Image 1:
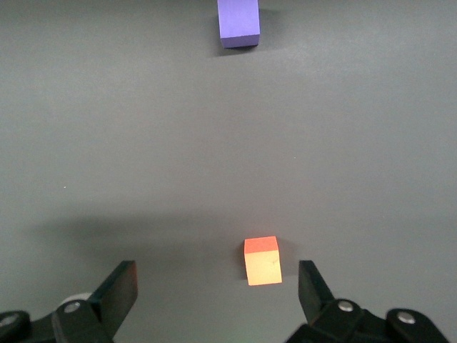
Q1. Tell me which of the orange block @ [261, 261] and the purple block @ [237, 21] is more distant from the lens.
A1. the orange block

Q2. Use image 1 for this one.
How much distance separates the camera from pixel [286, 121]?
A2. 49.5 centimetres

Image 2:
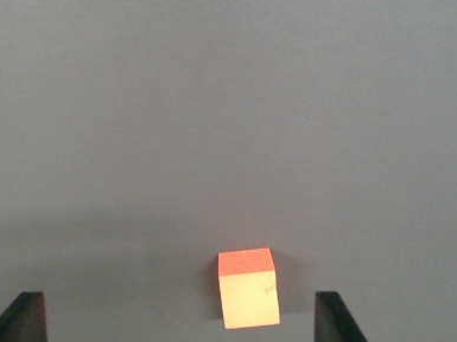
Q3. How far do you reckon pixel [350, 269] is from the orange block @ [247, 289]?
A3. 13.8 centimetres

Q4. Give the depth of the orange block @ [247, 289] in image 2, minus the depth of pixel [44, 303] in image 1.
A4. -9.5 centimetres

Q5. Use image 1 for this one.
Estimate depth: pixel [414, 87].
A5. 47.1 centimetres

